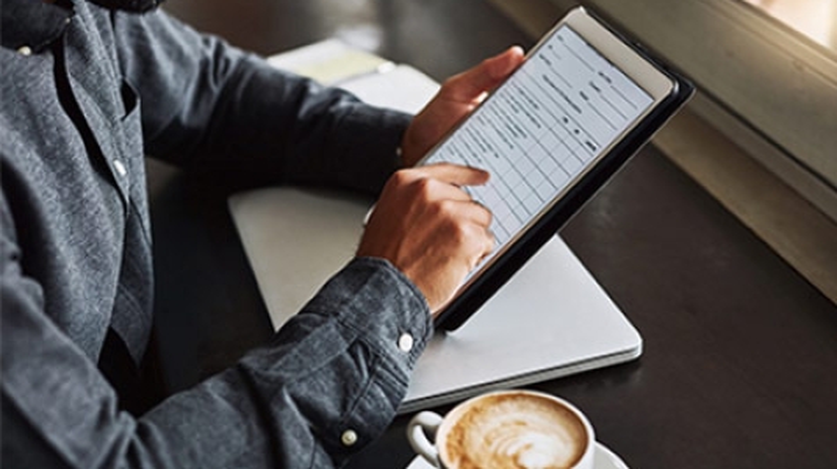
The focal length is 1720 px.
the silver laptop at [462, 357] to the tablet at [554, 139] straight line:
6.2 inches
the tablet depth:
45.4 inches
the silver laptop z distance from camera:
44.7 inches
the silver laptop tip-to-tip length:
11.3 inches
the tablet overall length:
9.0 inches
